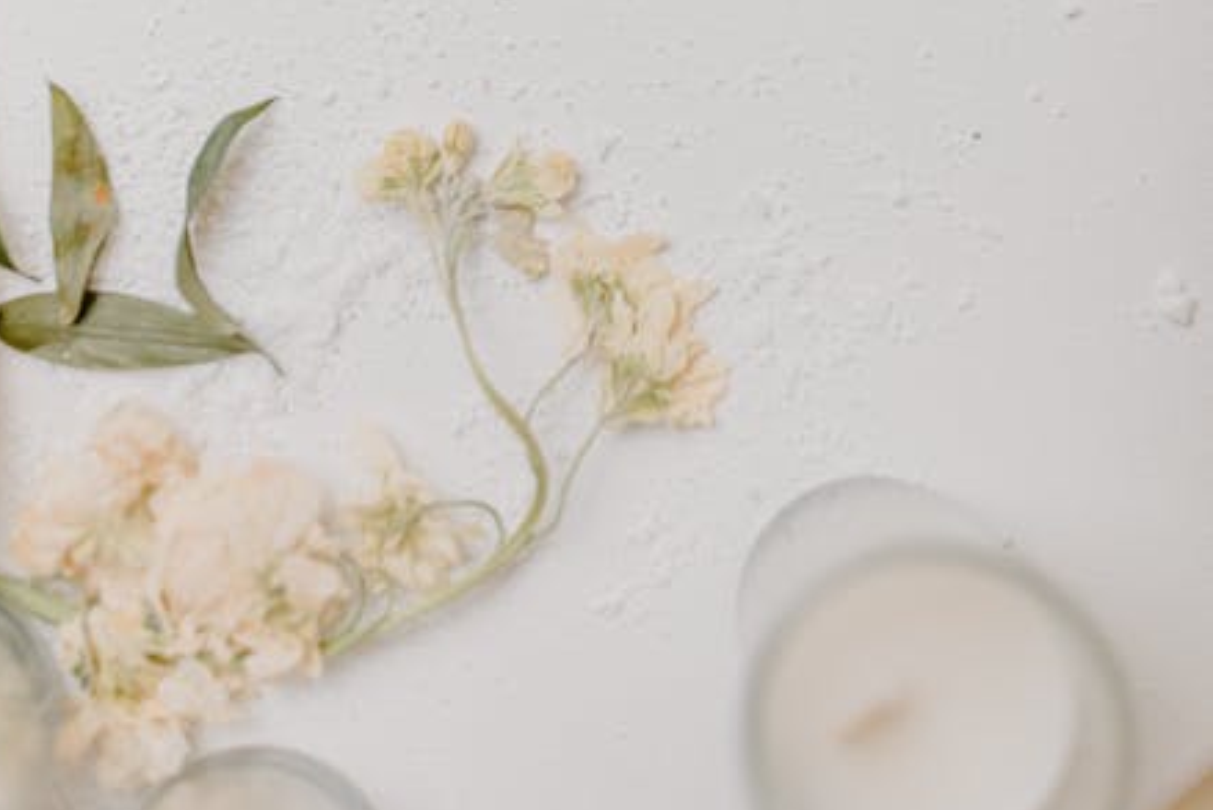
Operator: How far do you reckon the white candle seen at (921, 711) is from the dried flower sprig seen at (305, 557)?
Robot: about 5.5 in
Operator: Range to the dried flower sprig seen at (305, 557)?
Robot: about 30.6 in
